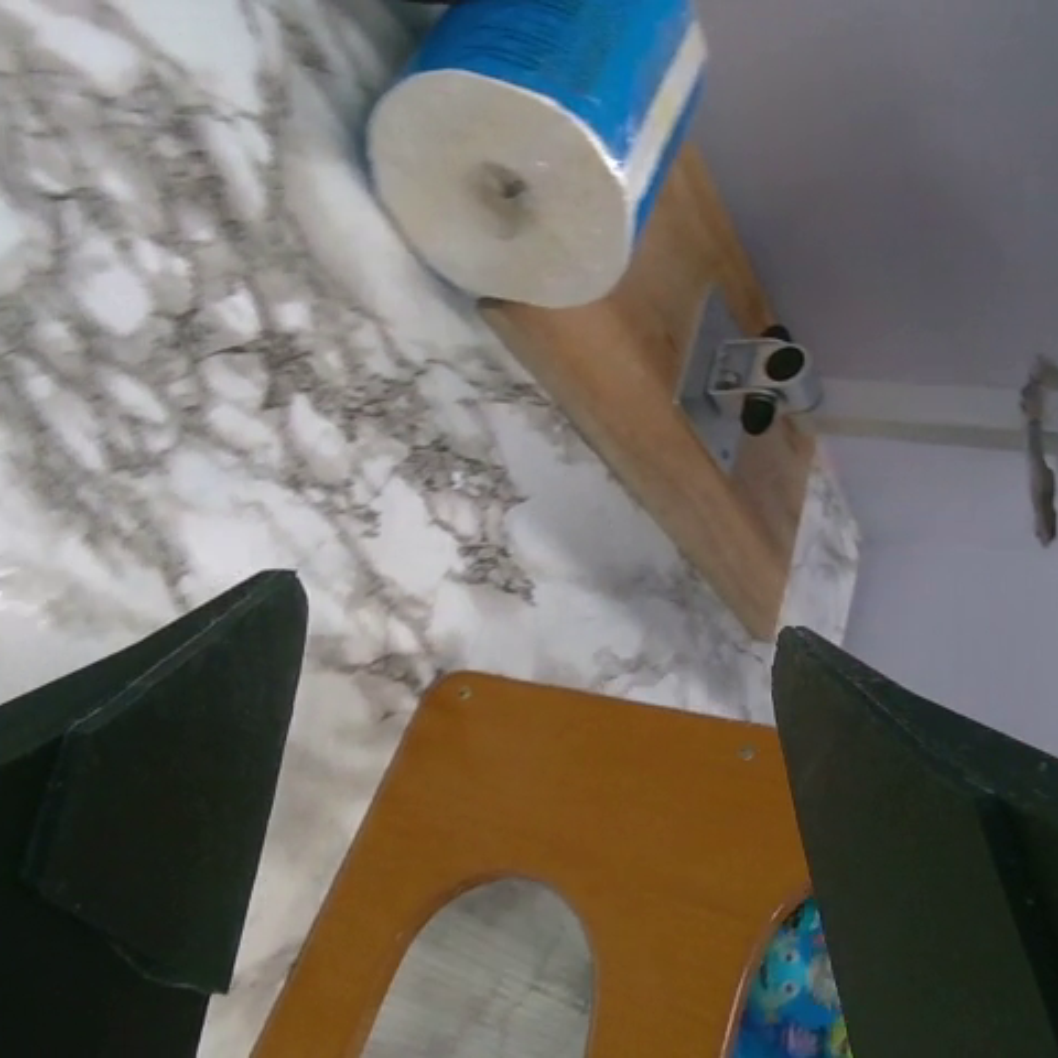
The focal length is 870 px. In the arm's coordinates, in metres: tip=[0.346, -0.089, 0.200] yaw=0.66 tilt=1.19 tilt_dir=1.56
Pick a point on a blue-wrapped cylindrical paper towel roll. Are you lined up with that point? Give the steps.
Blue-wrapped cylindrical paper towel roll: pixel (525, 137)
Where the gripper would land if lowered vertically: (15, 584)
Offset right in the picture ≈ 0.130 m
Offset up in the picture ≈ 0.150 m
Picture right, in the arm's axes = (cos(yaw), sin(yaw)) = (cos(0.66), sin(0.66)) = (0.790, 0.613)
Picture up, in the arm's axes = (-sin(yaw), cos(yaw)) = (-0.613, 0.790)
Move = offset right · picture right + offset up · picture up = 0.130 · (0.790, 0.613) + 0.150 · (-0.613, 0.790) = (0.011, 0.198) m
New position = tip + move = (0.346, -0.089) + (0.011, 0.198) = (0.357, 0.109) m
Length of the move = √(0.011² + 0.198²) = 0.198 m
Lined up (within 0.02 m)? 0.198 ≥ 0.02, so no
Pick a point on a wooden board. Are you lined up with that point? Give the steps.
Wooden board: pixel (607, 358)
Where the gripper would land if lowered vertically: (15, 584)
Offset right in the picture ≈ 0.304 m
Offset up in the picture ≈ 0.100 m
Picture right, in the arm's axes = (cos(yaw), sin(yaw)) = (cos(0.66), sin(0.66)) = (0.790, 0.613)
Picture up, in the arm's axes = (-sin(yaw), cos(yaw)) = (-0.613, 0.790)
Move = offset right · picture right + offset up · picture up = 0.304 · (0.790, 0.613) + 0.100 · (-0.613, 0.790) = (0.179, 0.265) m
New position = tip + move = (0.346, -0.089) + (0.179, 0.265) = (0.525, 0.176) m
Length of the move = √(0.179² + 0.265²) = 0.320 m
Lined up (within 0.02 m)? 0.320 ≥ 0.02, so no
